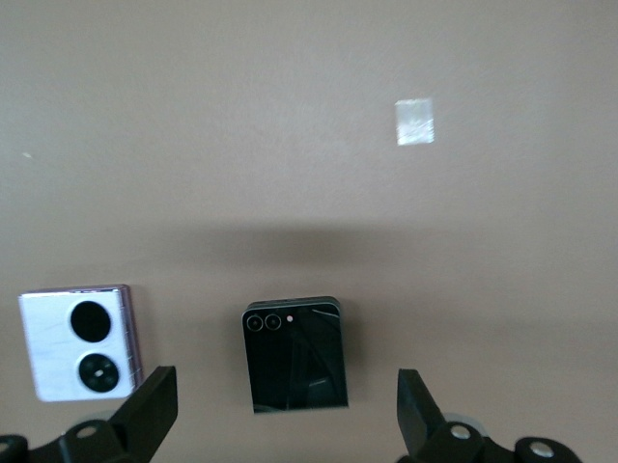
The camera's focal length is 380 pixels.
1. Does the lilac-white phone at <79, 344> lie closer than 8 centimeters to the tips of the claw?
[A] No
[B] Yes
A
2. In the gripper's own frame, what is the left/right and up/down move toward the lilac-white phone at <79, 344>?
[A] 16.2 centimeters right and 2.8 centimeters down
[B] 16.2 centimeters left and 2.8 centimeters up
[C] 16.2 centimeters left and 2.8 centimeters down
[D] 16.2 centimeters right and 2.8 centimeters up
C
